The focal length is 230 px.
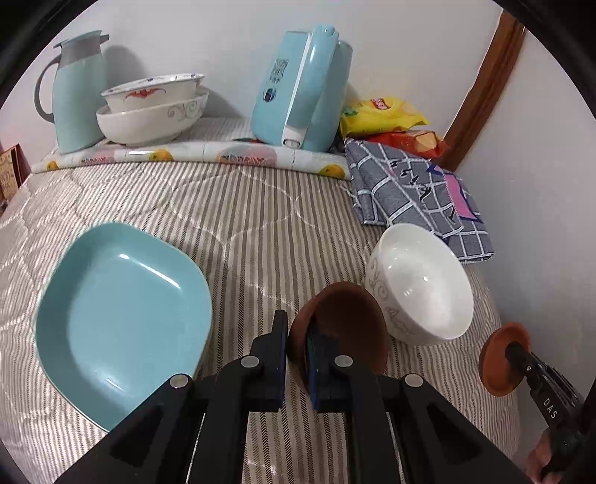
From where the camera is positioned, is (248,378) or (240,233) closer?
(248,378)

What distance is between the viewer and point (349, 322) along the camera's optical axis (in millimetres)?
124

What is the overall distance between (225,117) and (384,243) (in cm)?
39.8

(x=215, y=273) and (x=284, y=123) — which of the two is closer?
(x=215, y=273)

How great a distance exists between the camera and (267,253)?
0.220m

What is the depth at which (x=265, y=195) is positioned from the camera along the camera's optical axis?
26.8cm

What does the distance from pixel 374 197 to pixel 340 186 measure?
0.221 ft

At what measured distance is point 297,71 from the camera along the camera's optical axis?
0.229 metres

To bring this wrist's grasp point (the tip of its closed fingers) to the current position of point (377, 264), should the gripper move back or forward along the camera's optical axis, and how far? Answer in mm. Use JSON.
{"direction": "forward", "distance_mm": 41}

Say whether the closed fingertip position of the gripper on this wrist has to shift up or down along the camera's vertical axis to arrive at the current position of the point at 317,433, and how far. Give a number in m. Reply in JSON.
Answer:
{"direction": "down", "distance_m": 0.098}

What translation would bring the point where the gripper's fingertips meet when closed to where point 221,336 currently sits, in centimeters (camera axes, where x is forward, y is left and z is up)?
(3.5, 5.7, -2.6)

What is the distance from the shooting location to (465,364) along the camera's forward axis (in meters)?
0.196

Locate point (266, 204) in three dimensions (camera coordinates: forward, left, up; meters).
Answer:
(0.258, 0.032, 0.063)

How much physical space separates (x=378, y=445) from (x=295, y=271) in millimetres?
181

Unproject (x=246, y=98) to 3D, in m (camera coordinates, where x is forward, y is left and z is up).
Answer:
(0.368, 0.095, 0.321)

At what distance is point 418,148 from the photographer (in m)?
0.306

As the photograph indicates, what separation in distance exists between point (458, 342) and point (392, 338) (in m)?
0.107

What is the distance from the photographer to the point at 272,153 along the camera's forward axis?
0.922 feet

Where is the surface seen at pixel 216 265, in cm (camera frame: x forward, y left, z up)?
(20.0, 7.1, -0.6)

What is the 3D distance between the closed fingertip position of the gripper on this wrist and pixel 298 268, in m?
0.092

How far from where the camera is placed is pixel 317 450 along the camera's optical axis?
0.127 m

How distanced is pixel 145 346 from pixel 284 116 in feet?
1.034

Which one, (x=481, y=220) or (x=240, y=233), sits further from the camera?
(x=481, y=220)

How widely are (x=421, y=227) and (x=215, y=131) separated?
1.169 ft

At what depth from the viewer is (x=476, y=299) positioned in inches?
10.38

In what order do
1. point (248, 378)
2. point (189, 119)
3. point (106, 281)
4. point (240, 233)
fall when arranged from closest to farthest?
1. point (248, 378)
2. point (106, 281)
3. point (240, 233)
4. point (189, 119)

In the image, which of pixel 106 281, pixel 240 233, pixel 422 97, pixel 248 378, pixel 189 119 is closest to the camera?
pixel 248 378
